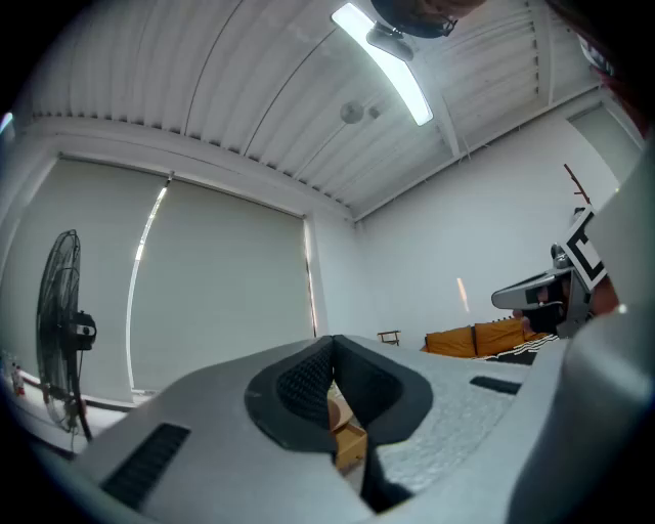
Distance of the point at (368, 206) from the lens in m? Digits only.
2.53
Distance of the point at (453, 310) from the lens in m? Digits only.
1.55
Distance of the point at (220, 178) from the lens in m? Digits only.
1.39
Distance of the point at (193, 201) from the lens in m? Digits only.
1.22
Distance of the point at (193, 226) from the lens in m? Digits only.
1.17
